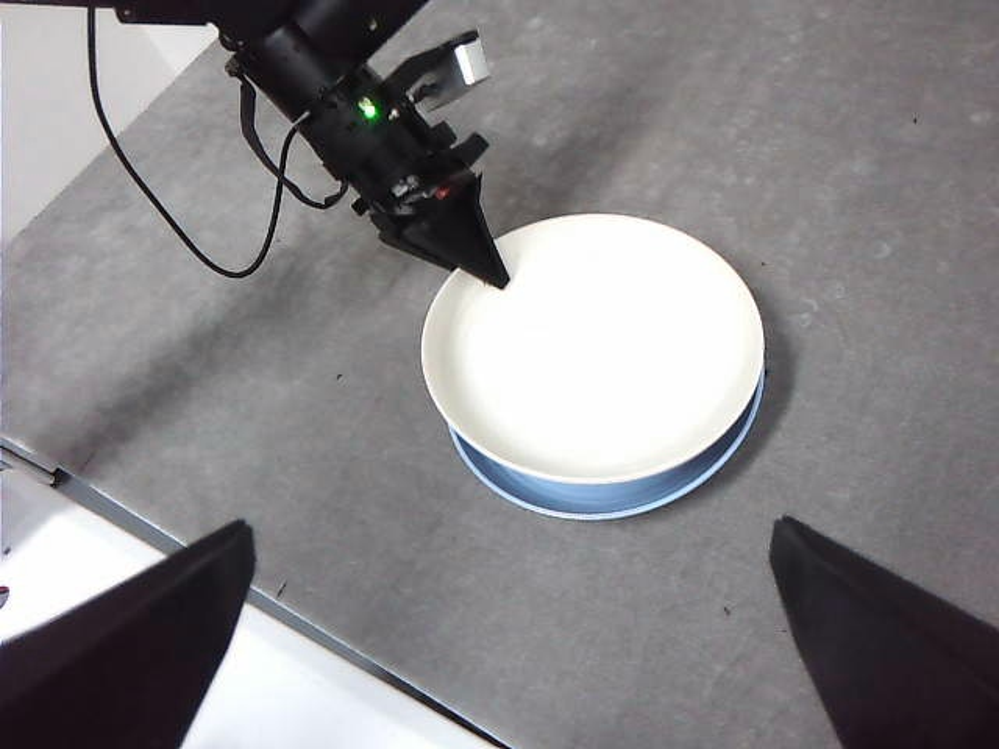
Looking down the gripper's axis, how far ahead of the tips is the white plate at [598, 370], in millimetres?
~309 mm.
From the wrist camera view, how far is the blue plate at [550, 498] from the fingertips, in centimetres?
~29.0 cm.
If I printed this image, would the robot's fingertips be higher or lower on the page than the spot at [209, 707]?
Higher.
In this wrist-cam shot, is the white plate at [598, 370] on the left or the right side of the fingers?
Right.
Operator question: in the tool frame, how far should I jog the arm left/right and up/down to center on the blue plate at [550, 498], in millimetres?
22 mm to the right, then 145 mm down.
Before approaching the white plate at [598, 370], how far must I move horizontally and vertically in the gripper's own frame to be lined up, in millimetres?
54 mm to the right, then 87 mm down.
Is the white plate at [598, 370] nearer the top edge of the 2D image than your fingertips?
Yes.
